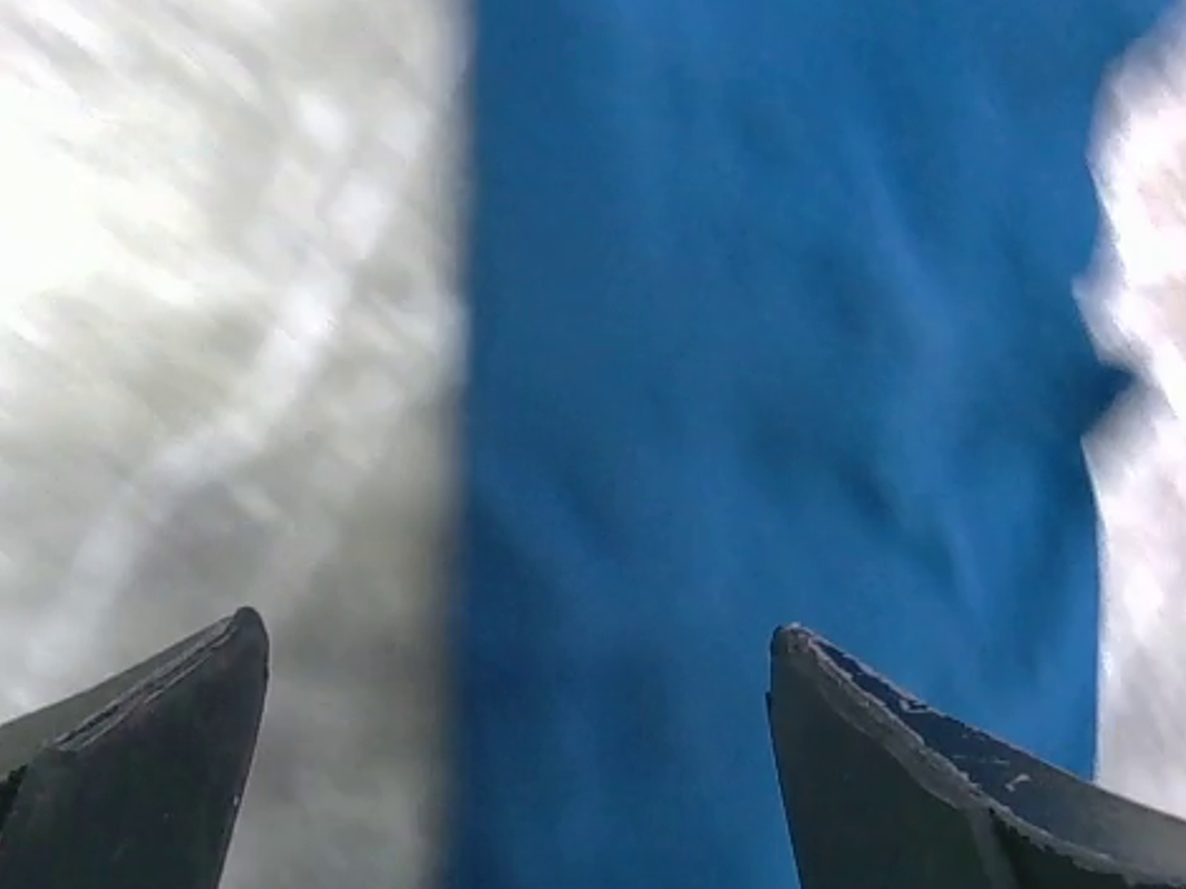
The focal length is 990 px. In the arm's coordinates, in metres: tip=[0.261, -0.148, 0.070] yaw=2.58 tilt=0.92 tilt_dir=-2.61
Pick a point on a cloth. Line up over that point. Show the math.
Cloth: pixel (789, 381)
Going straight down, the gripper lands at: (375, 591)
Offset right in the picture: about 0.094 m
Offset up in the picture: about 0.045 m
Picture right, in the arm's axes = (cos(yaw), sin(yaw)) = (cos(2.58), sin(2.58)) = (-0.846, 0.533)
Picture up, in the arm's axes = (-sin(yaw), cos(yaw)) = (-0.533, -0.846)
Move = offset right * picture right + offset up * picture up = 0.094 * (-0.846, 0.533) + 0.045 * (-0.533, -0.846) = (-0.104, 0.012) m
New position = tip + move = (0.261, -0.148) + (-0.104, 0.012) = (0.157, -0.136) m
Distance to move = sqrt((-0.104)^2 + 0.012^2) = 0.105 m
Already lined up (within 0.02 m)? 0.105 >= 0.02, so no
